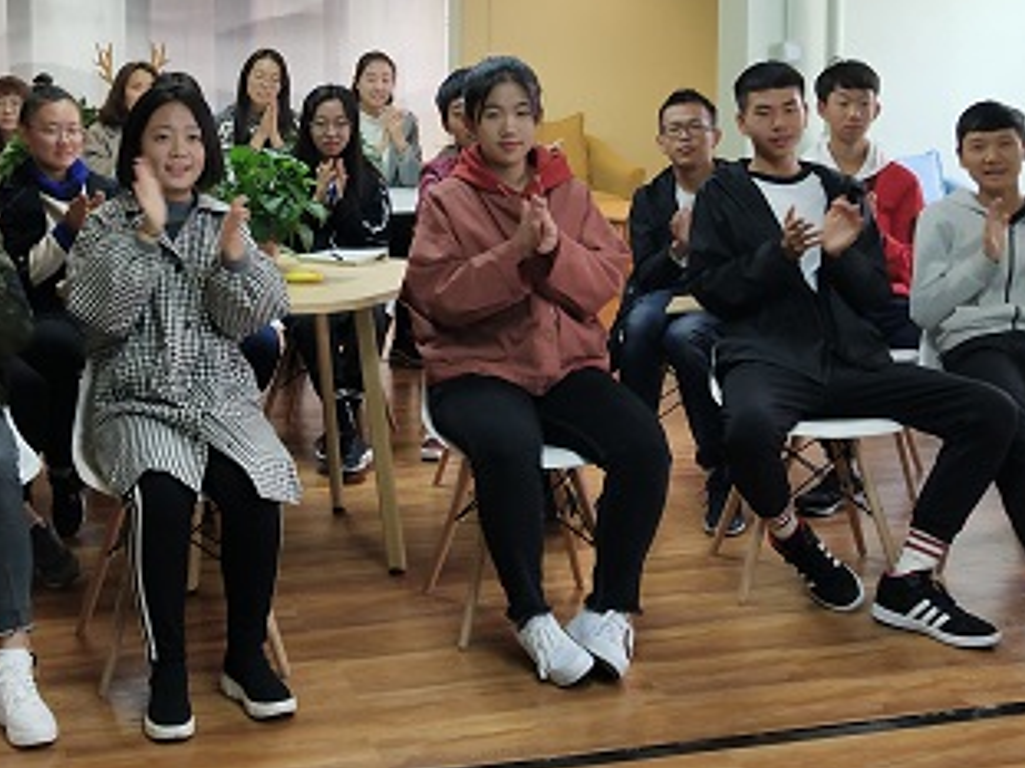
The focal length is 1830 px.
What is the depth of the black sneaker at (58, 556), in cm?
468.2
